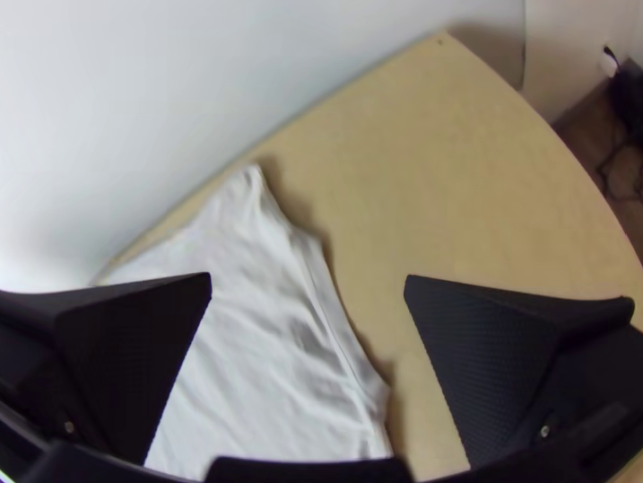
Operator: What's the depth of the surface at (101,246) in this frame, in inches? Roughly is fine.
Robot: The depth is 21in.
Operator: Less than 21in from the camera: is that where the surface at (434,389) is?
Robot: Yes
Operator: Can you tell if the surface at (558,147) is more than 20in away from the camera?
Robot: No
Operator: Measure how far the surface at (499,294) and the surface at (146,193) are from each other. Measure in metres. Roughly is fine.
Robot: approx 0.53m
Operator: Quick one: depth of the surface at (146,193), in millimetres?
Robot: It's roughly 463mm from the lens.
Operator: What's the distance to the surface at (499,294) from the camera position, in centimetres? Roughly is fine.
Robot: The camera is 7cm from the surface at (499,294).
